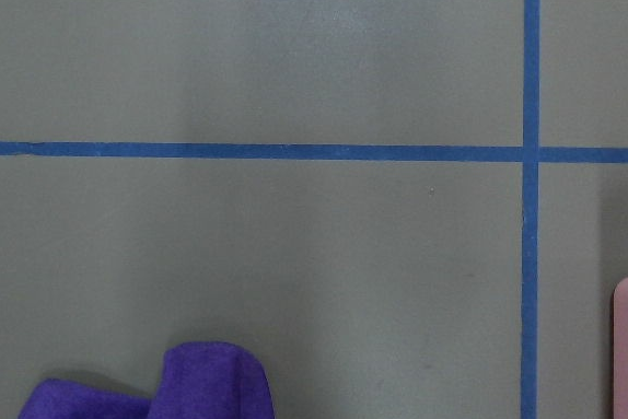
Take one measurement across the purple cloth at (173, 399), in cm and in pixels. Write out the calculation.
Physical size ≈ 15.9 cm
Edge pixels: (28, 399), (270, 399)
Size in pixels = 270 − 28 = 242 px
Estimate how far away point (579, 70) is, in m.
0.322
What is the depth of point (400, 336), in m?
0.326
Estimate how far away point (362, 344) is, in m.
0.328
